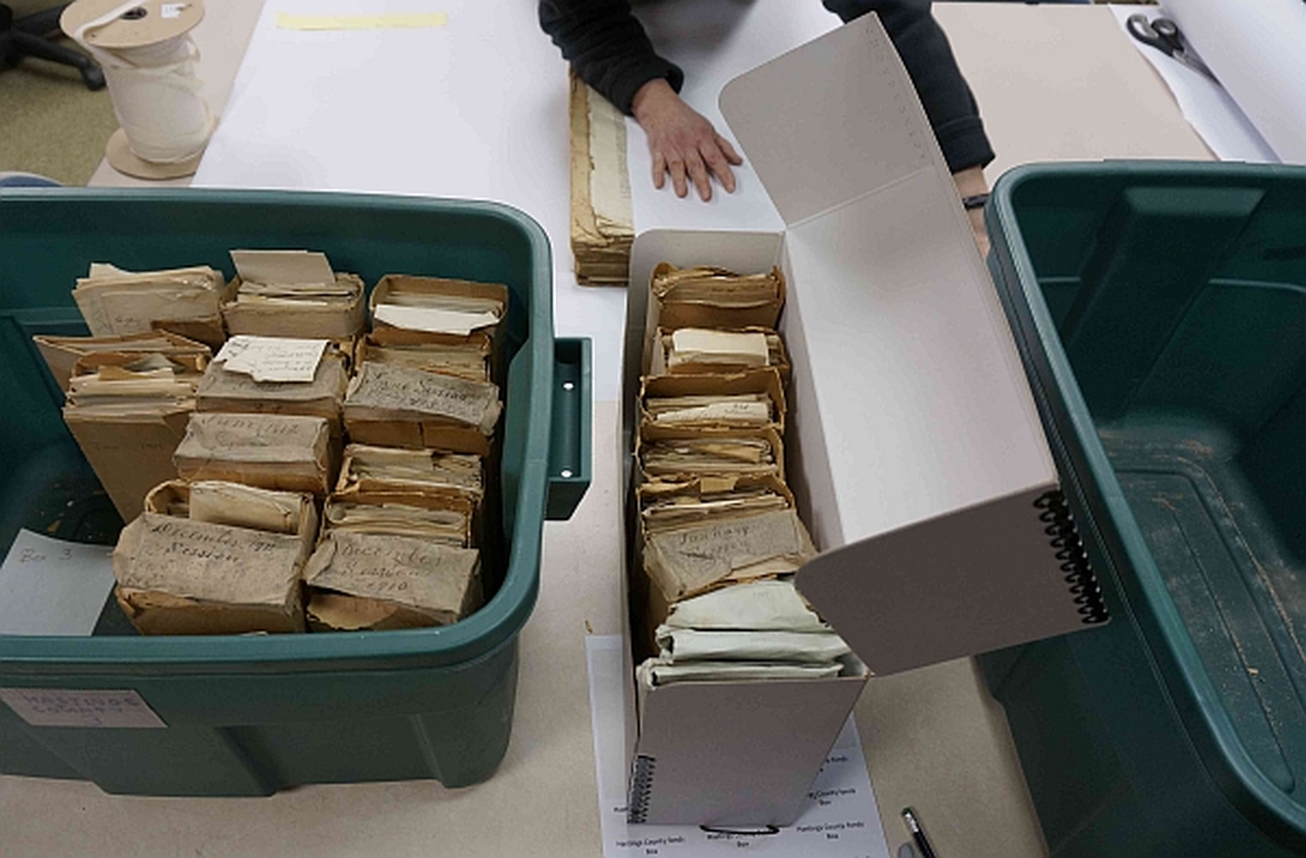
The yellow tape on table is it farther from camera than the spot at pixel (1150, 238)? Yes
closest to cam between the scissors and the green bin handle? The green bin handle
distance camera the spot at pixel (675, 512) Approx. 0.654 m
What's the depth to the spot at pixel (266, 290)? Approx. 0.740 m
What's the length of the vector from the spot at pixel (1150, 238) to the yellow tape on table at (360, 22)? Approx. 0.806 m
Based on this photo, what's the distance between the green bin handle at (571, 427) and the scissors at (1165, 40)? Approx. 0.921 m
